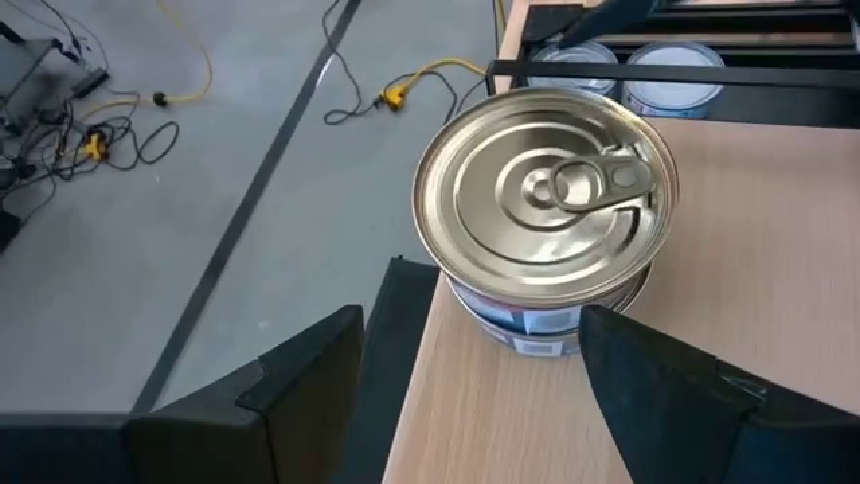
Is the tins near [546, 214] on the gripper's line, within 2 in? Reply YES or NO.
YES
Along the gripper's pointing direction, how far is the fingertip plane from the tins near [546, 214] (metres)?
Close to 0.045 m.
